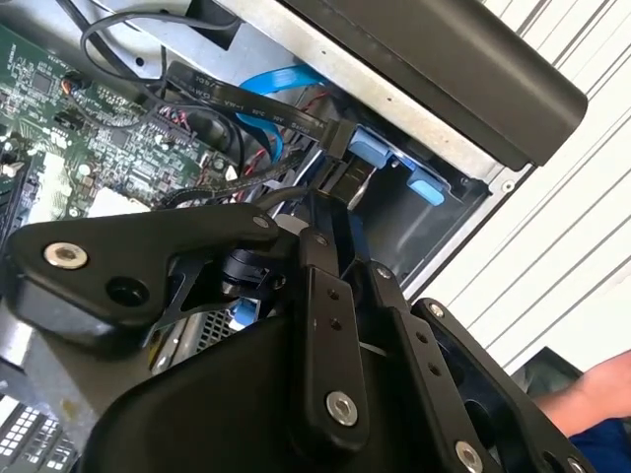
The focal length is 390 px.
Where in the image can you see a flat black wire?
[257,103]

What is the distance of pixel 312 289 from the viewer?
0.096 m

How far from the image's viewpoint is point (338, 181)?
0.577 ft

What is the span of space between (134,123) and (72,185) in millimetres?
81

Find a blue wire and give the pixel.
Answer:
(287, 80)

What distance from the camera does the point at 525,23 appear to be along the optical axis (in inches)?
10.62

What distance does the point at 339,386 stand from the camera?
0.235 ft

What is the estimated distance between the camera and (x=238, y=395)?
6.8cm

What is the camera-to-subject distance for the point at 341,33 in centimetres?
13.1

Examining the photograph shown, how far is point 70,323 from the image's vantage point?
6.5 centimetres

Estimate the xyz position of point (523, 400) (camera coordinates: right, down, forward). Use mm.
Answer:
(51, 41, 95)

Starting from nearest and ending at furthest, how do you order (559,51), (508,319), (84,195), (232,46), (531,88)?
(531,88)
(232,46)
(559,51)
(84,195)
(508,319)

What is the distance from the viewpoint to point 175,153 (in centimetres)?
30.1

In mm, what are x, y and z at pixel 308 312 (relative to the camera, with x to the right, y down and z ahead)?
(-1, 17, 87)

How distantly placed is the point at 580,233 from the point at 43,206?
0.468m

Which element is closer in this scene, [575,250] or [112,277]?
[112,277]

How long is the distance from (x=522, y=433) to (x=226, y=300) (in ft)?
0.266

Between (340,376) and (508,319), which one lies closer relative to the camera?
(340,376)

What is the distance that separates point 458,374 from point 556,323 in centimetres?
37.4
